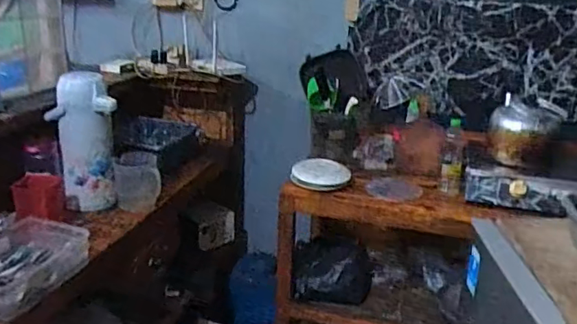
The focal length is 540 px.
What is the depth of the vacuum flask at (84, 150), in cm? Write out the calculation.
Opposite edges: (81, 70), (79, 211)
Actual size: about 37.4 cm
Size in pixels = sqrt((81 - 79)^2 + (211 - 70)^2) = 141 px
Depth = focal length * actual size / size in pixels = 540 * 37.4 / 141 = 143.2 cm
